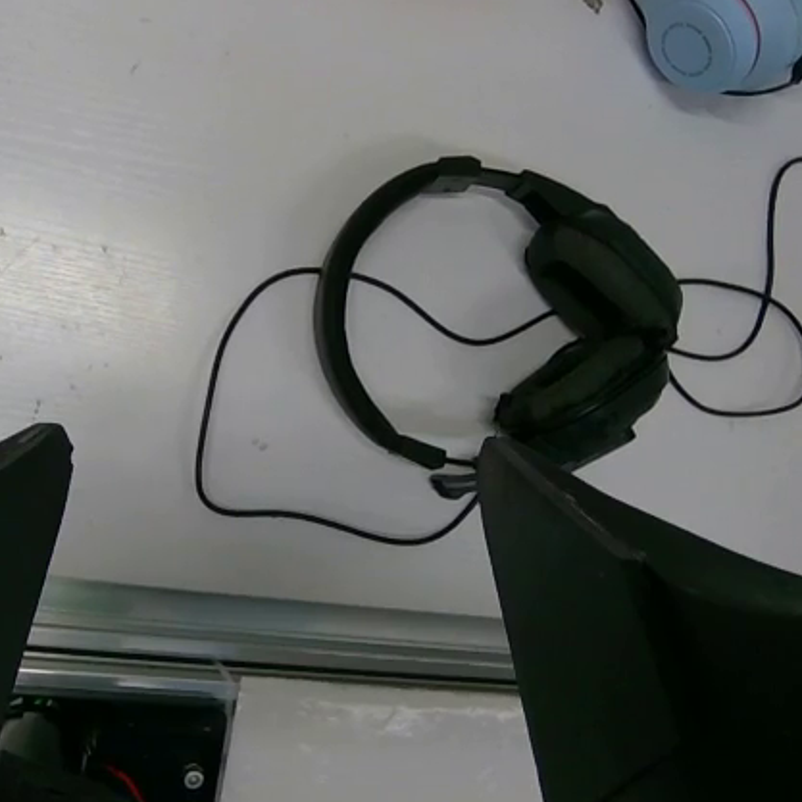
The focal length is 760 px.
end effector approach distance the headphones located at (743, 16):
12.5 in.
sideways offset of the headphones located at (743, 16) from fingertips:
Right: 9.5 in.
